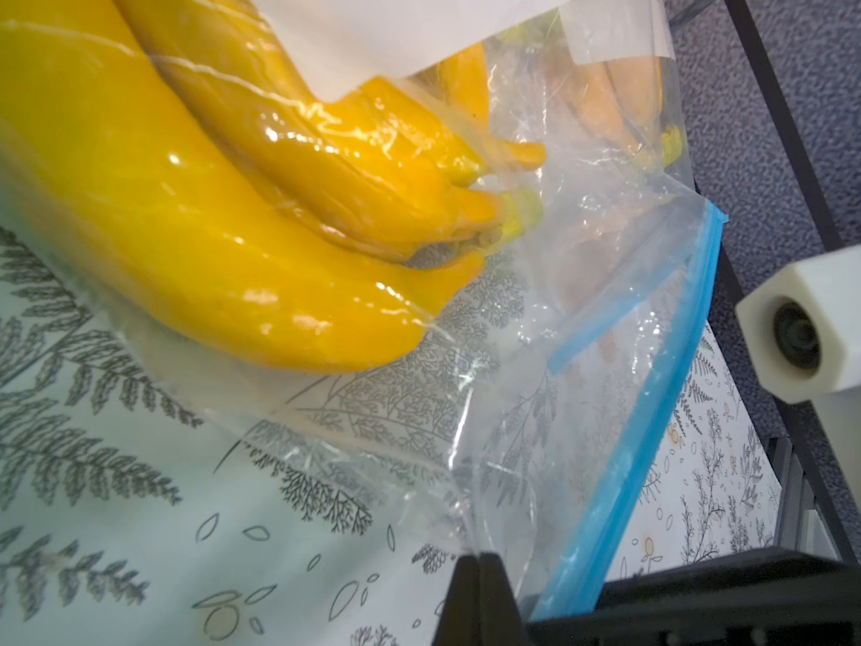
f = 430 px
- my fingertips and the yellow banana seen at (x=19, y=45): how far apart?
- roughly 12.6 centimetres
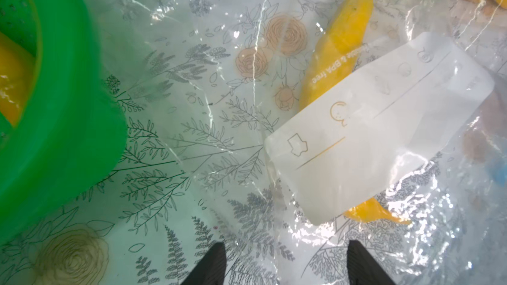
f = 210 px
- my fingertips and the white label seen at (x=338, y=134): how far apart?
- roughly 6.0 centimetres
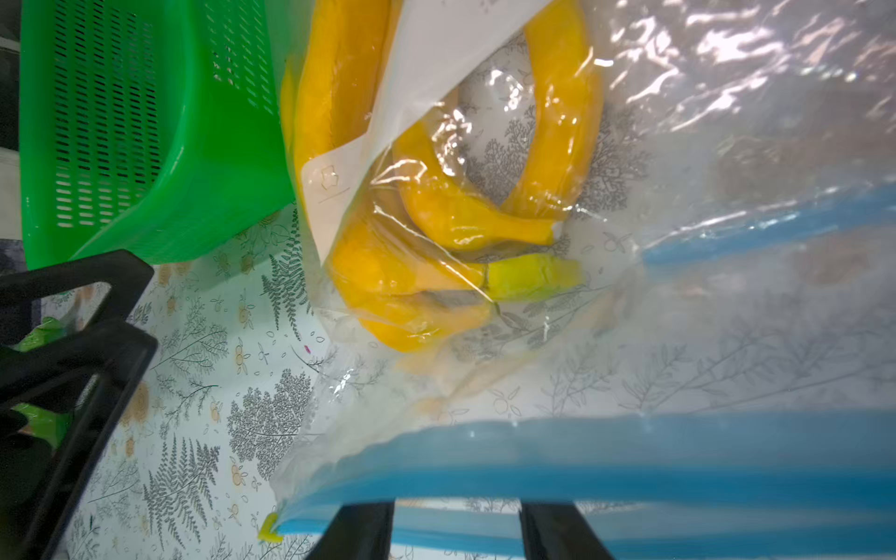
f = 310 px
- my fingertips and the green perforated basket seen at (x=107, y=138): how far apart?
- roughly 44.3 centimetres
